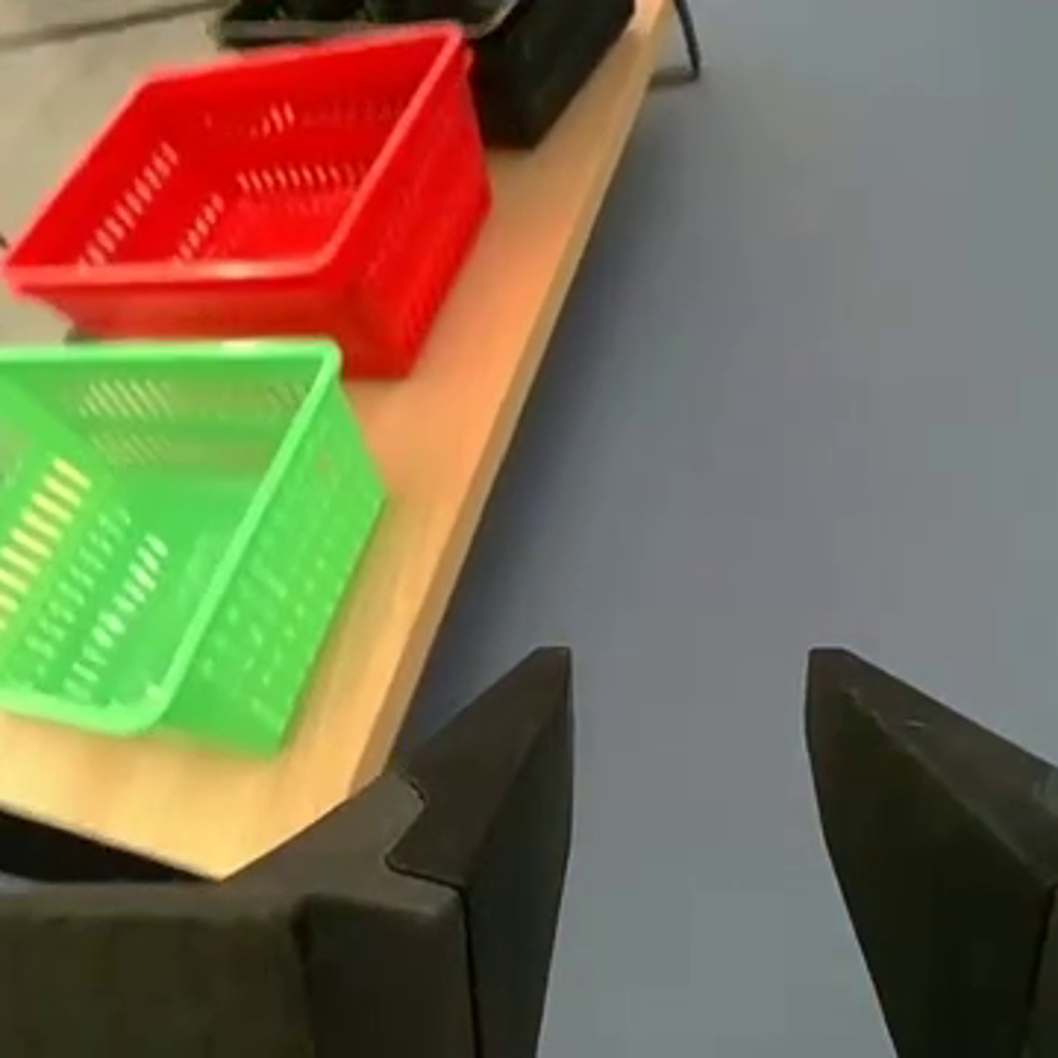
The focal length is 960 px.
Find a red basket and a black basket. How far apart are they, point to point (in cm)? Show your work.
Red basket: pixel (274, 201), depth ≈ 36.9 cm
Black basket: pixel (521, 57), depth ≈ 34.0 cm
Difference in the image plane ≈ 10.7 cm
Depth difference = 36.9 - 34.0 = 2.9 cm
Total distance = √(difference in the image plane² + depth difference²) = √(10.7² + 2.9²) = 11.1 cm
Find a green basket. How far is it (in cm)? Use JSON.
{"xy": [89, 568], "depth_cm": 31.5}
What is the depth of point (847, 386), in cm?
32.5
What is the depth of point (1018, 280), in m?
0.326
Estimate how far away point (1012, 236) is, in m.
0.337
